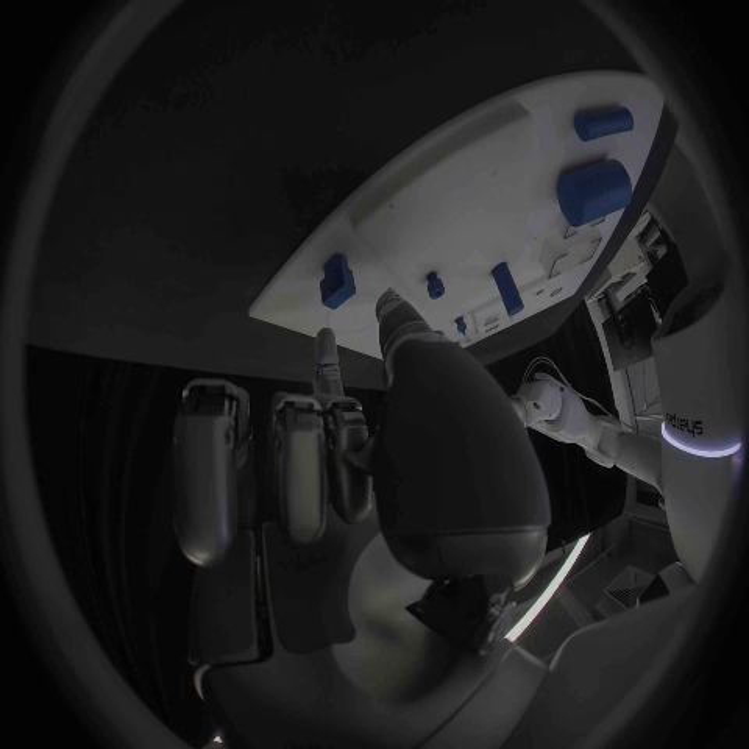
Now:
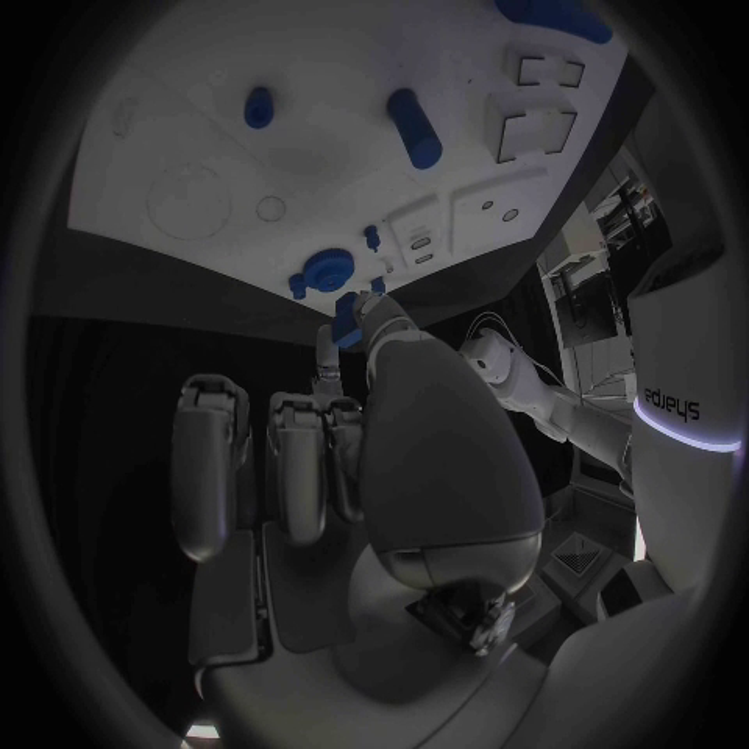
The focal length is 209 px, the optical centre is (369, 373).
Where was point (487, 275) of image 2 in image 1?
[538, 325]
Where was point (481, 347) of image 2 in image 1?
[536, 390]
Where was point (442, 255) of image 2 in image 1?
[504, 321]
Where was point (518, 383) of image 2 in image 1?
[569, 417]
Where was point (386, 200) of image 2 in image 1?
[474, 302]
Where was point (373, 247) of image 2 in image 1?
[462, 331]
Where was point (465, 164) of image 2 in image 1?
[526, 274]
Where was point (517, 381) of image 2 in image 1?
[568, 416]
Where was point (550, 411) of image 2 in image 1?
[597, 439]
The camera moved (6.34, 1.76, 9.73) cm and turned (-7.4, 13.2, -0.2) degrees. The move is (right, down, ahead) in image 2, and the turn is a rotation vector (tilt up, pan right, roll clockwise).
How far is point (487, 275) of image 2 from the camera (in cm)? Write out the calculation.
In image 1: (538, 325)
Lens distortion: too large to triangulate
Estimated depth: about 40.4 cm
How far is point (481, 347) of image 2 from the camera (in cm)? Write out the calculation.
In image 1: (536, 390)
Lens distortion: too large to triangulate
Estimated depth: about 33.0 cm
